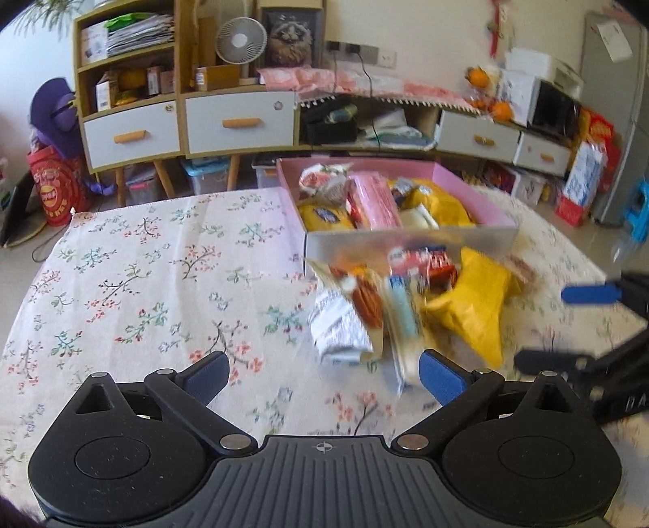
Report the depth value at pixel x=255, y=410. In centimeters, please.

It's 17.5 cm away.

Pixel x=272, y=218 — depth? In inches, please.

Maybe 13.7 in.

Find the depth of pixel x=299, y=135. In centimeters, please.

Looks like 95.7 cm.

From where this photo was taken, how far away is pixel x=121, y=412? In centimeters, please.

It's 6.1 cm away.

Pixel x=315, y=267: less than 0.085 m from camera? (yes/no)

no

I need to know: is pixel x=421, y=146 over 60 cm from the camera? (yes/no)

yes

